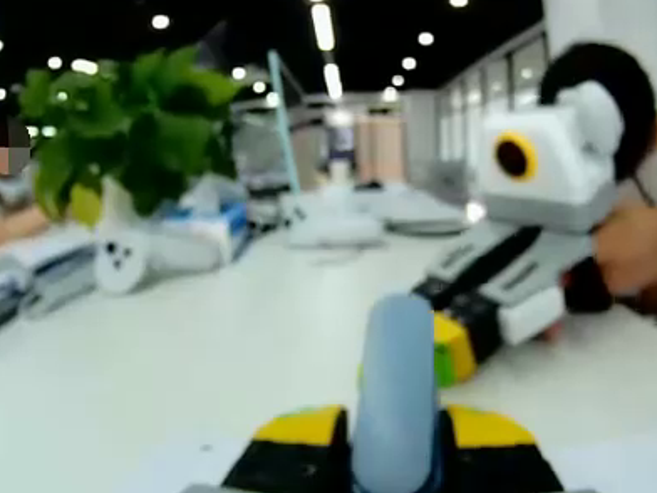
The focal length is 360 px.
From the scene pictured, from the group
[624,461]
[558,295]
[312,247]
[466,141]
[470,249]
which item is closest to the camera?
[624,461]

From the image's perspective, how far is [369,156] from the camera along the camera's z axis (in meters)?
6.533

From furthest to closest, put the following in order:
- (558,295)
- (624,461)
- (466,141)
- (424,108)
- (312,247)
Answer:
(424,108)
(466,141)
(312,247)
(558,295)
(624,461)

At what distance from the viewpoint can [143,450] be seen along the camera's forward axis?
0.120m

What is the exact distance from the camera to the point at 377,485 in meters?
0.071

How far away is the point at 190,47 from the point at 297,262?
1.001ft

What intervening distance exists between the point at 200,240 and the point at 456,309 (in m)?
0.290

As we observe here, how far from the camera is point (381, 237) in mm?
406

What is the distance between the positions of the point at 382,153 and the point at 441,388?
21.767 feet

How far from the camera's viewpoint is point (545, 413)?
0.118 m

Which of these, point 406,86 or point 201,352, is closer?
point 201,352

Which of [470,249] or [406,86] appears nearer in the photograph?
[470,249]

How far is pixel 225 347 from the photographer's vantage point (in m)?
0.208

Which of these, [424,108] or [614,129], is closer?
[614,129]

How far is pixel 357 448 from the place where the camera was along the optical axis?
80 mm

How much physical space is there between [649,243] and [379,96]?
6.656 m

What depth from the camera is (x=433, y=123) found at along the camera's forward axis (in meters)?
6.081

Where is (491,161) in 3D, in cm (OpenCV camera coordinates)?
(9.3, -5.0, 18.8)

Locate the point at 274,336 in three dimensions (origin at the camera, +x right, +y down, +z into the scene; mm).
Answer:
(-36, 56, 221)

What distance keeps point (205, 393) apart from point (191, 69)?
0.382 m

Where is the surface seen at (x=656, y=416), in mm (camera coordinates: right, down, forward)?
(134, 76, 90)

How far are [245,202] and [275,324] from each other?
29.5 centimetres

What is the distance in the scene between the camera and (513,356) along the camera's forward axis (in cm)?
16.6
